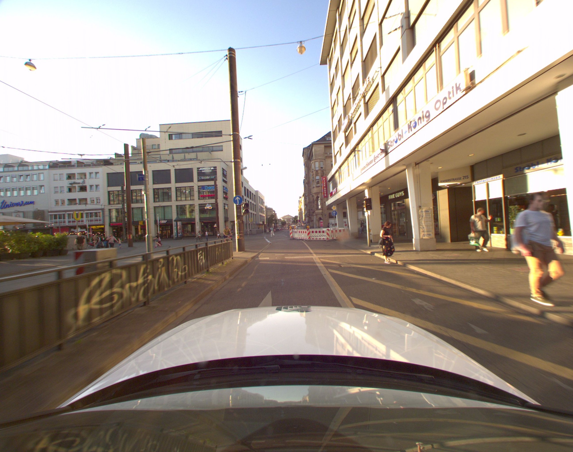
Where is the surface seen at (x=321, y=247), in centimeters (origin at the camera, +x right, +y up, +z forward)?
(211, -154, 1462)

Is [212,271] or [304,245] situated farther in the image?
[304,245]

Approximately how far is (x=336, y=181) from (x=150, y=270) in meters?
23.2

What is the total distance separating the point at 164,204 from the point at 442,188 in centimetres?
5556

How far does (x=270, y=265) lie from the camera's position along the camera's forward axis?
8.47m

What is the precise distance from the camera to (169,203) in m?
51.8

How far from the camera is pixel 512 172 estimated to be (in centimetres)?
897

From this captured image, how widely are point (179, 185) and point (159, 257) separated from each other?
54203 millimetres

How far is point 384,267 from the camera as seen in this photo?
7538mm

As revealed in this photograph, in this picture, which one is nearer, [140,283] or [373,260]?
[140,283]

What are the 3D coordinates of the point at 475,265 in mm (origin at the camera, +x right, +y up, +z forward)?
(5657, -1230, 6550)

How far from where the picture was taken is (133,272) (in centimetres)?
367

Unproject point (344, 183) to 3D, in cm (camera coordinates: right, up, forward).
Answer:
(504, 383, 2017)

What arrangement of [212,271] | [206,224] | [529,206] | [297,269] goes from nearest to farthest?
[529,206]
[212,271]
[297,269]
[206,224]

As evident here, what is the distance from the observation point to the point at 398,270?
6871 millimetres

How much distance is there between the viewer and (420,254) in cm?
907

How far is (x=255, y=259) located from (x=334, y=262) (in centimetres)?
367

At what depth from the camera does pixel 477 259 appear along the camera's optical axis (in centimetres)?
737

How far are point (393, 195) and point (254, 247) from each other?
43.8 ft

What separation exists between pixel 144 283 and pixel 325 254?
8.39 m

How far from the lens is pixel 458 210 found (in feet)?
41.9

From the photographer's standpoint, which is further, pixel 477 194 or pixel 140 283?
pixel 477 194

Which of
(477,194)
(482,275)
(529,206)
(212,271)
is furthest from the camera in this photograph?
(477,194)
